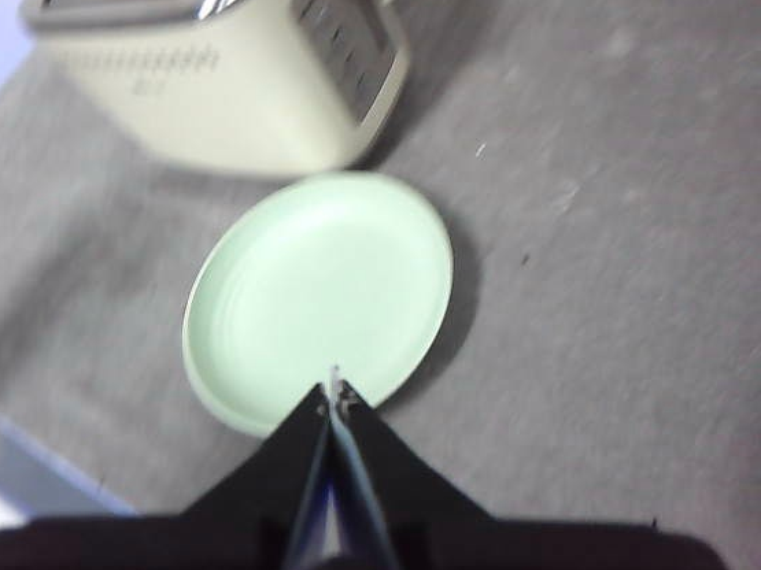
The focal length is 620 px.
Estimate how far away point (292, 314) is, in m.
0.441
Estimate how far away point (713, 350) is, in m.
0.319
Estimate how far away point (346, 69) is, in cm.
42.1
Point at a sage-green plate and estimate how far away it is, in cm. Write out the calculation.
Position in the image: (332, 274)
Opposite edges: (182, 334), (451, 262)
Apparent span = √((451 - 182)² + (334 - 262)²) = 278 px
True span ≈ 19.8 cm
Distance from the camera = focal length · true span / apparent span = 620 · 19.8 / 278 = 44.2 cm
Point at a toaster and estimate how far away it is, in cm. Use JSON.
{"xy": [262, 67], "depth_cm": 38.6}
